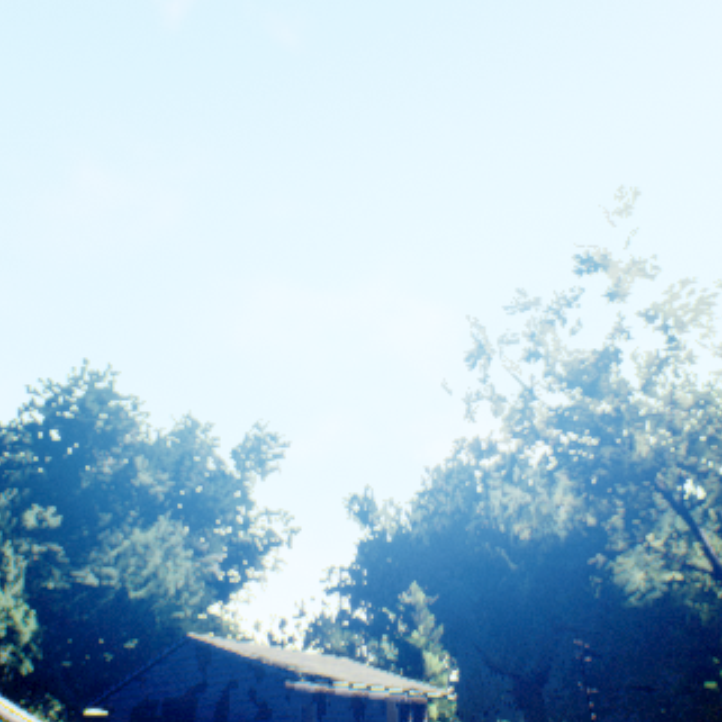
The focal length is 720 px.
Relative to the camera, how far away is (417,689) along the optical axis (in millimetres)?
33477

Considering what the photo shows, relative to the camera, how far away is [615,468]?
29007mm

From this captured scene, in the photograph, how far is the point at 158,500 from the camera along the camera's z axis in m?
47.7

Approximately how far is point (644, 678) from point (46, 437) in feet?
201

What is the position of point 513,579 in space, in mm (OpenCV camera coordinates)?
(15391, 21664, 73168)

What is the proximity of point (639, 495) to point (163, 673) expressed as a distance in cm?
2270

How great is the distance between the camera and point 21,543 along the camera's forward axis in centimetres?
4257

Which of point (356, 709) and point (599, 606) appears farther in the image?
point (599, 606)

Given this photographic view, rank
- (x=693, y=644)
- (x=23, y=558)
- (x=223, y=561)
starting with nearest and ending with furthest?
(x=23, y=558) < (x=223, y=561) < (x=693, y=644)

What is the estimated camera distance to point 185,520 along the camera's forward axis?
169ft

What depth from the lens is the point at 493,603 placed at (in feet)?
241

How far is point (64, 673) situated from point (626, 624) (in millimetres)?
49383

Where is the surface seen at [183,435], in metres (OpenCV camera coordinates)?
(-13.56, 5.81, 57.48)

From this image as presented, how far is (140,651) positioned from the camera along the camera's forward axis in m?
49.0

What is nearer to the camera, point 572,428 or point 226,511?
point 572,428

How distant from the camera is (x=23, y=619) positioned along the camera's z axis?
1716 inches

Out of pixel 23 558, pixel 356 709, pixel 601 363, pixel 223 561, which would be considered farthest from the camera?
pixel 223 561

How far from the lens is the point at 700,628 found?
72.4 metres

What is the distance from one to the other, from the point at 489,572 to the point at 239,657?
52.1 metres

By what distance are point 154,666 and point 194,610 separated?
12.1m

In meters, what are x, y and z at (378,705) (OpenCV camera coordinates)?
(0.92, 14.99, 33.11)

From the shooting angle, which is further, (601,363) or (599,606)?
(599,606)

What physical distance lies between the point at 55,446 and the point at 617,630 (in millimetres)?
56269
